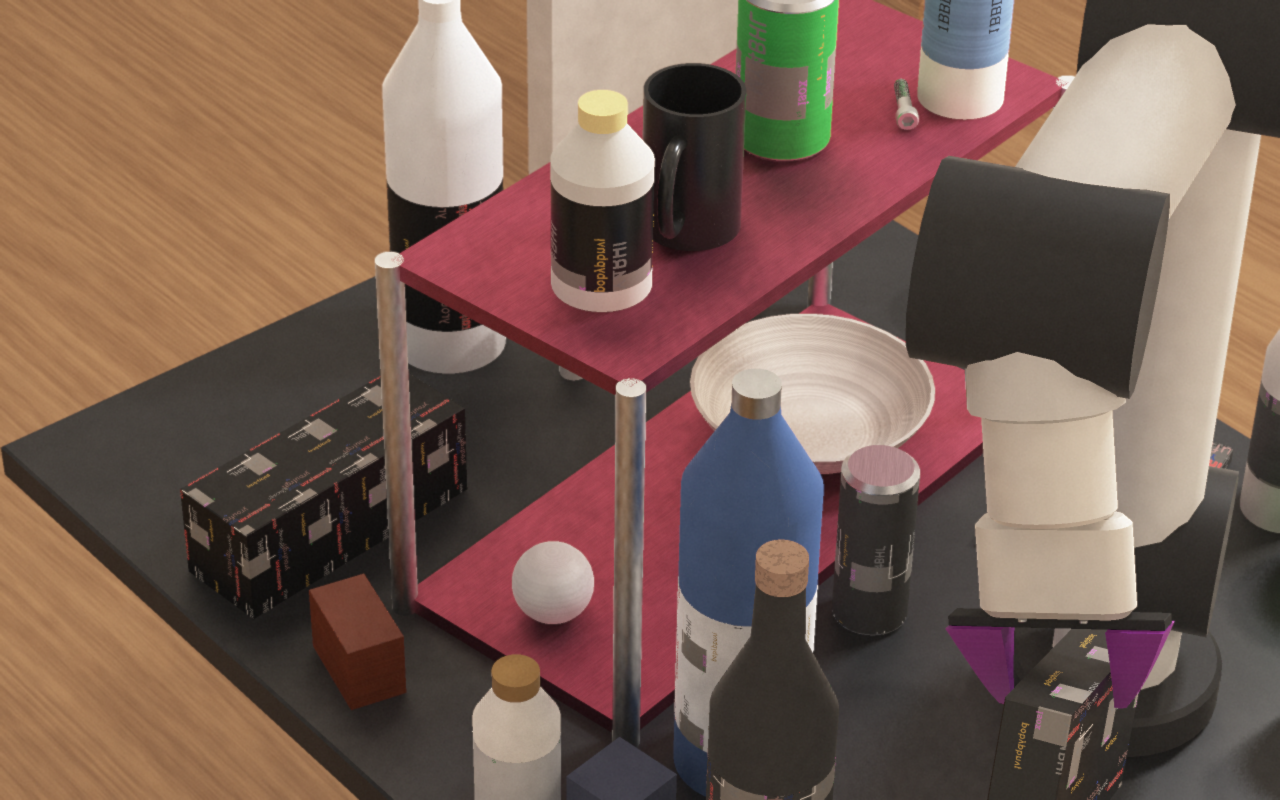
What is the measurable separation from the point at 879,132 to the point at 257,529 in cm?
50.5

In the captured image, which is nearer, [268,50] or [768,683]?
[768,683]

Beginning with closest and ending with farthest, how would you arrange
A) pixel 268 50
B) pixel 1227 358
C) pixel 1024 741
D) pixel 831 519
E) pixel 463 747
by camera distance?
pixel 1024 741 < pixel 463 747 < pixel 831 519 < pixel 1227 358 < pixel 268 50

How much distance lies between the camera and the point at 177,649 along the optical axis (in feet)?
10.000

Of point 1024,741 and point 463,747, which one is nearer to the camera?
point 1024,741

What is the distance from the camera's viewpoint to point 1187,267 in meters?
1.725

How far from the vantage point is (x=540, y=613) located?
2027 mm

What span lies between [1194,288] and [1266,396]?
15.63 inches

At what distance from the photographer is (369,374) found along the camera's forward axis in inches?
90.53

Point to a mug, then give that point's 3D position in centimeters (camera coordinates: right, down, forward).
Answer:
(695, 154), at (3.5, -15.5, 187.2)

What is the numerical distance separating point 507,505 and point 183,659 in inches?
37.63

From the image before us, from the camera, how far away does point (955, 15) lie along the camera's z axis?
6.566 feet

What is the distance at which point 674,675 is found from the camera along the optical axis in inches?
79.32

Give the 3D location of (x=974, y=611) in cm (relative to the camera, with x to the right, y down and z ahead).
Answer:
(18.4, 11.6, 162.9)

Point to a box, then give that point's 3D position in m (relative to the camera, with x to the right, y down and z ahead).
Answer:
(1063, 727), at (0.218, 0.168, 1.526)

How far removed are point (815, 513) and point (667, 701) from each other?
248mm

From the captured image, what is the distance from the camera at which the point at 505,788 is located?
1868 millimetres

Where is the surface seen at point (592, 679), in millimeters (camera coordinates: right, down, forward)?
(-32, 189, 2010)

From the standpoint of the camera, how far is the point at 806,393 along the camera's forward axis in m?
2.260
